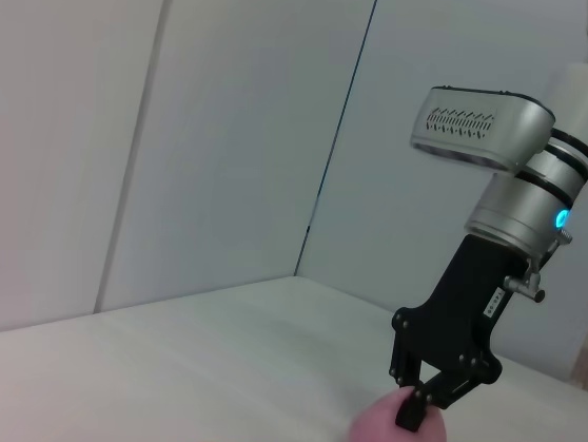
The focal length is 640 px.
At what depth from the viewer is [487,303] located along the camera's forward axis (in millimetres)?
424

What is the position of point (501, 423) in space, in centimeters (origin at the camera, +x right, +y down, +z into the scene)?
(19.6, 19.2, 61.1)

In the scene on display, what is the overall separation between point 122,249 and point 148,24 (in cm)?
20.1

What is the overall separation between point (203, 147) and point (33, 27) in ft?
0.76

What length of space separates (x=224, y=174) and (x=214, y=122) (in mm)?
69

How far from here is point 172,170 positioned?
0.62 m

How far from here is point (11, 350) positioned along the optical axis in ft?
1.57

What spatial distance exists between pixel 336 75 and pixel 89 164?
42.0 centimetres

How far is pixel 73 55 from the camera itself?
47.6 cm

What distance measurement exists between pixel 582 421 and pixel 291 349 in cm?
31.7

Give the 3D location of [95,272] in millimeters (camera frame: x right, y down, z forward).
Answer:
(-178, 46, 574)

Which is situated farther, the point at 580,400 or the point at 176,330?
the point at 580,400

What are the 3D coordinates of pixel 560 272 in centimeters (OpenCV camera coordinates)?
(33.3, 6.5, 81.3)

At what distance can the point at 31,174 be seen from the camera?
0.48 meters

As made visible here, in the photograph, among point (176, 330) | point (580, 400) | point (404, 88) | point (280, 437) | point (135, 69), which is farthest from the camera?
point (404, 88)

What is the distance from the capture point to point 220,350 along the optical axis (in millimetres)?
587

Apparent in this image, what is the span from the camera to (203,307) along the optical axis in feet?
2.27

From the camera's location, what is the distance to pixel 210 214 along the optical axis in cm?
70.1

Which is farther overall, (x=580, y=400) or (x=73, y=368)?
(x=580, y=400)

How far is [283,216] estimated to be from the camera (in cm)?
85.2

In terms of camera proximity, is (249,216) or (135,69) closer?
(135,69)

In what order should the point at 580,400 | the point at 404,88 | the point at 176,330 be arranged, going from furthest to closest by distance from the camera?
the point at 404,88
the point at 580,400
the point at 176,330

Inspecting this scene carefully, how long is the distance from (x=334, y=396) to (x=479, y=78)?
48.0 cm
